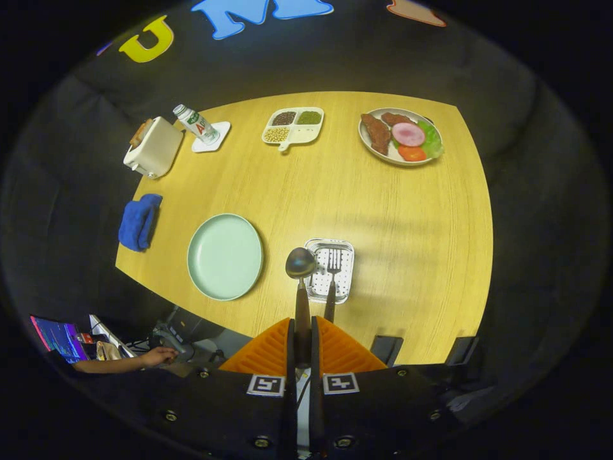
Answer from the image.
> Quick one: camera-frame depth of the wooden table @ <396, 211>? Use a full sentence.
From the viewpoint of this photo, the wooden table @ <396, 211> is 37.7 cm away.
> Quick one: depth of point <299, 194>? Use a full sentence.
From the viewpoint of this photo, point <299, 194> is 44.4 cm away.
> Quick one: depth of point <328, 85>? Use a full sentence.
From the viewpoint of this photo, point <328, 85> is 50.5 cm away.
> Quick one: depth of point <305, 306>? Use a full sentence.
From the viewpoint of this photo, point <305, 306> is 14.9 cm away.
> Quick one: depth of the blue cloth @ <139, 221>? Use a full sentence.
From the viewpoint of this photo, the blue cloth @ <139, 221> is 49.7 cm away.
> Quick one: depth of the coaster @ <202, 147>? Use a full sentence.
From the viewpoint of this photo, the coaster @ <202, 147> is 58.4 cm away.
